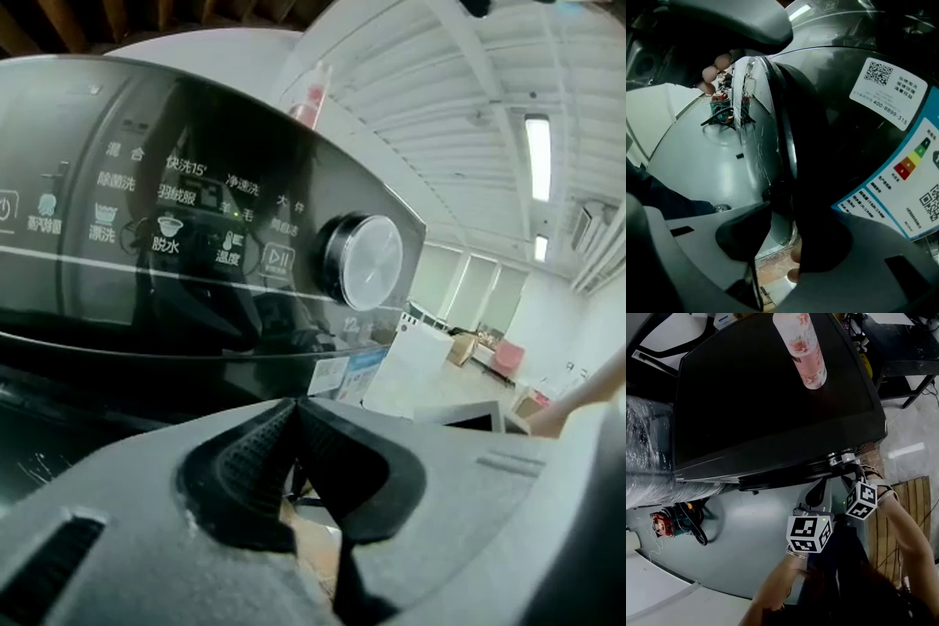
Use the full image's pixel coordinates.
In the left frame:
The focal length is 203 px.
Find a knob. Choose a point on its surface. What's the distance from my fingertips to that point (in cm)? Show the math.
Where the fingertips would meet: at (309, 392), depth ≈ 11.0 cm
Knob: at (360, 262), depth ≈ 11.9 cm
Ahead = object depth − fingertip depth = 11.9 − 11.0 = 0.9 cm
Right of the fingertips ≈ 3.1 cm
Down from the fingertips ≈ -7.5 cm
Straight-line distance = √(ahead² + right² + down²) = √(0.9² + 3.1² + (-7.5)²) = 8.2 cm
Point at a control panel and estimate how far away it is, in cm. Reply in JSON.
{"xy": [172, 227], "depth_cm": 7.6}
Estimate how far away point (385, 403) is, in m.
1.811
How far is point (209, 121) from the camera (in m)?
0.068
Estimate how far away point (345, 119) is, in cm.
212.9
